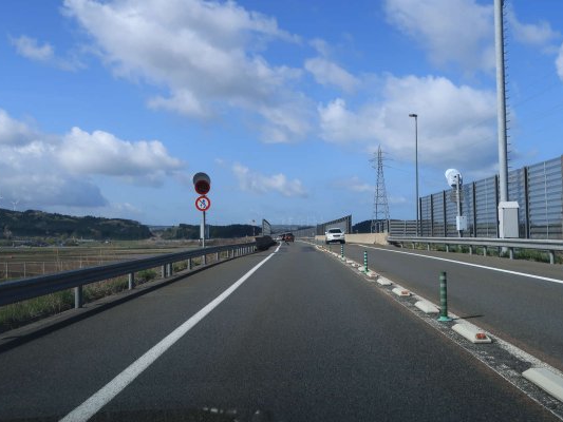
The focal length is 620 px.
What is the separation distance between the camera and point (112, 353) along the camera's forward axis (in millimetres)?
8371

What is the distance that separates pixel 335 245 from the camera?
68.4m

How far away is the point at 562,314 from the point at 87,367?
27.3ft

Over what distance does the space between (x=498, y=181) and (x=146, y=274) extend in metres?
22.1

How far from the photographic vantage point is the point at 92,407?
5.89 m

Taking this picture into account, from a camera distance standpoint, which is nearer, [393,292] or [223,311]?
[223,311]

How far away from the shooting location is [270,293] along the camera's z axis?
15607mm

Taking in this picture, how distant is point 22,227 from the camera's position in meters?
35.3

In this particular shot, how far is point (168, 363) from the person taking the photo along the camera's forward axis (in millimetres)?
7728

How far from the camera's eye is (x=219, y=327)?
10442mm

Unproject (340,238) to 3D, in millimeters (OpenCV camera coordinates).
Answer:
(6909, 3278, 73148)

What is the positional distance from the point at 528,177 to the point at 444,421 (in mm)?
28966

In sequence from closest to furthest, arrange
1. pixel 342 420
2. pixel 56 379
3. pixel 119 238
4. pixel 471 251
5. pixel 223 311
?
pixel 342 420, pixel 56 379, pixel 223 311, pixel 471 251, pixel 119 238

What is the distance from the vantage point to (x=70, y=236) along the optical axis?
121 ft

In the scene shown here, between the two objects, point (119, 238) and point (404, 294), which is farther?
point (119, 238)

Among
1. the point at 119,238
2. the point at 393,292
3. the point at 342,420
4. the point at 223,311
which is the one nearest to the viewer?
the point at 342,420

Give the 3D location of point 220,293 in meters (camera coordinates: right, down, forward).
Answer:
(-1.55, 2.10, 15.82)

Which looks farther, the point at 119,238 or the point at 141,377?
the point at 119,238

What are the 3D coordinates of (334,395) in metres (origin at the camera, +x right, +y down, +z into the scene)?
(0.52, 1.83, 6.20)

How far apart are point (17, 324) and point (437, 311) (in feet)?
26.0

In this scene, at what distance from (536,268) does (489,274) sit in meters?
3.37

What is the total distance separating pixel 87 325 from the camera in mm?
10997

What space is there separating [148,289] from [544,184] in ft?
68.9
